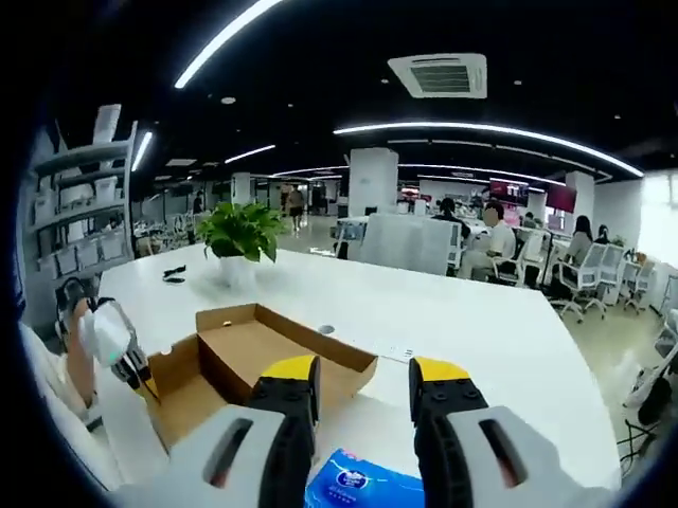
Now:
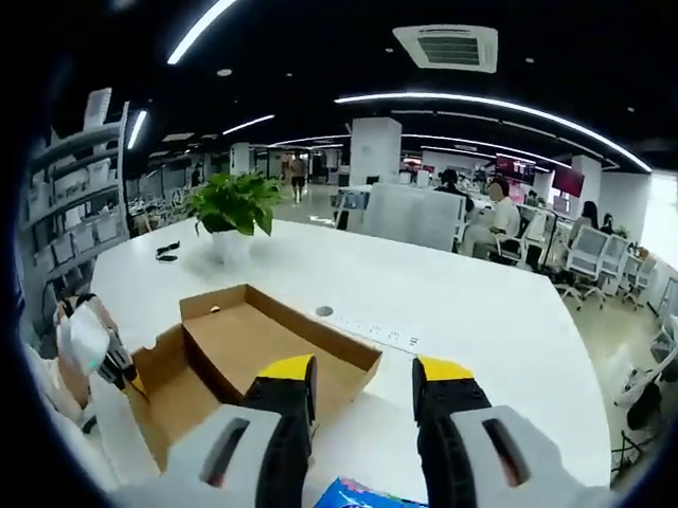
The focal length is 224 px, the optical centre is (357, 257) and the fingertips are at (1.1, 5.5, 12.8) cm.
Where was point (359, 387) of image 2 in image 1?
[358, 384]
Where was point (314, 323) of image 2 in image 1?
[316, 334]
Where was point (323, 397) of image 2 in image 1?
[325, 399]
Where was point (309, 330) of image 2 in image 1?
[312, 340]
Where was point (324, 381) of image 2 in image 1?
[327, 386]
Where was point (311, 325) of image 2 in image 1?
[314, 335]
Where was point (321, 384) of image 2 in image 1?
[324, 388]
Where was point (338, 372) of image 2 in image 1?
[340, 375]
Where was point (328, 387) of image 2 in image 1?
[331, 392]
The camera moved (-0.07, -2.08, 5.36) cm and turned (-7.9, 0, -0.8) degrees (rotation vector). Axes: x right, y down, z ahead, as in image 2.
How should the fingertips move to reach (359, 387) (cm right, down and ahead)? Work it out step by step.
In image 1: (358, 384)
Lens distortion: large, but it mostly cancels out here
With the camera's turn undone = (358, 384) rotated by (7.9, 0, 0.8) degrees = (356, 346)
Shift in y = 346 - 387 = -41 px
Pixels from centre = 346 - 257 = 89 px
Depth = (focal length * move down - pixels from centre * move ahead) / shift = (224 * (-2.08) - 89 * 5.36) / (-41) = (-465.92 - 477.04) / (-41) = -942.96 / (-41) = 23.0 cm
Right of the camera ~ 0.2 cm
Down from the camera ~ 15.2 cm
Offset = (right, down, depth) - fingertips = (0.2, 15.2, 23.0) - (1.1, 5.5, 12.8) = (-0.9, 9.7, 10.2) cm
Between the fingers? no
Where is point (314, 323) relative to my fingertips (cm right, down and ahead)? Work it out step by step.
In image 1: (316, 334)
Lens distortion: too large to triangulate
Estimated depth ~ 33.0 cm
Right of the camera ~ -6.7 cm
Down from the camera ~ 10.1 cm
Offset = (right, down, depth) - fingertips = (-6.7, 10.1, 33.0) - (1.1, 5.5, 12.8) = (-7.8, 4.6, 20.2) cm
Between the fingers? no
